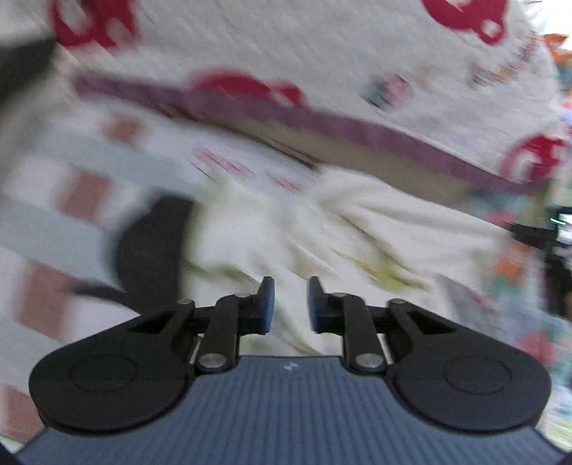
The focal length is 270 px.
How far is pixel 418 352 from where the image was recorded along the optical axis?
0.063 m

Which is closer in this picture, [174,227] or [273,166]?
[174,227]

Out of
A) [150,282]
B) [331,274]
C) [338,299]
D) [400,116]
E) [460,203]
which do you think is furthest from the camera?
[460,203]

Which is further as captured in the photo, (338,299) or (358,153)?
(358,153)

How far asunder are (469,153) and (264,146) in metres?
0.454

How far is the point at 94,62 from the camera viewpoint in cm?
29.1

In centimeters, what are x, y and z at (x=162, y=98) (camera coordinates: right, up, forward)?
(-21.3, 22.6, 37.4)

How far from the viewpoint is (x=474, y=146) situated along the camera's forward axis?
19.18 inches

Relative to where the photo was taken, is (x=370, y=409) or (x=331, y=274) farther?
(x=331, y=274)

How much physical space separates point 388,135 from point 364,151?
57mm

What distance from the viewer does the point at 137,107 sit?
14.52 inches

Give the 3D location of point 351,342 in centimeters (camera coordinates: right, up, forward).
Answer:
(1.8, -3.1, 7.2)

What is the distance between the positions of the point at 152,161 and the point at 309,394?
0.351 meters

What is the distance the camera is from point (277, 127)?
0.453 m

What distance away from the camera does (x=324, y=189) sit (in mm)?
425

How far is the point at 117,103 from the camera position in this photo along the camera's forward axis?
0.349 metres

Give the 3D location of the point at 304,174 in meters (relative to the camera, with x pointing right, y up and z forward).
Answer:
(0.025, 0.108, 0.483)

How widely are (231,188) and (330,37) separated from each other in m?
0.284

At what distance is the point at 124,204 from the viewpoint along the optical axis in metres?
0.257

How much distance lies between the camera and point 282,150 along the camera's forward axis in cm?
48.9

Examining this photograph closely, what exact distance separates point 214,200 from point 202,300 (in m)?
0.135

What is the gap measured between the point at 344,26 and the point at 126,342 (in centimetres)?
45.8

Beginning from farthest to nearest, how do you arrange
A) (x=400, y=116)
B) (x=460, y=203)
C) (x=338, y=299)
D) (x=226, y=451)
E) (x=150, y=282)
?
(x=460, y=203) > (x=400, y=116) > (x=150, y=282) > (x=338, y=299) > (x=226, y=451)
